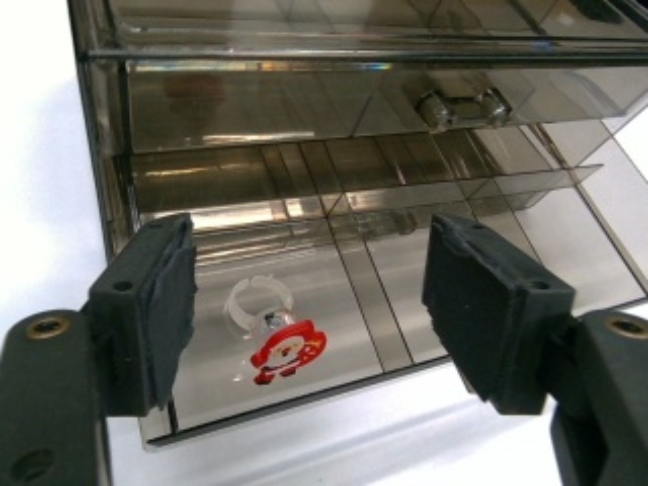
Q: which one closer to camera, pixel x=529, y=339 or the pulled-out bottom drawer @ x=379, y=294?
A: pixel x=529, y=339
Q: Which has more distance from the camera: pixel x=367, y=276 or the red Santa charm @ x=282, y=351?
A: pixel x=367, y=276
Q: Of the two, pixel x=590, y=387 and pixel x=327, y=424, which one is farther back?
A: pixel x=327, y=424
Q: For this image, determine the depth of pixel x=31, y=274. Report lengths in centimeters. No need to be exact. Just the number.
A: 16
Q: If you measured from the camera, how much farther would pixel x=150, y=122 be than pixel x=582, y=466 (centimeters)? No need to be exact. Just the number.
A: 4
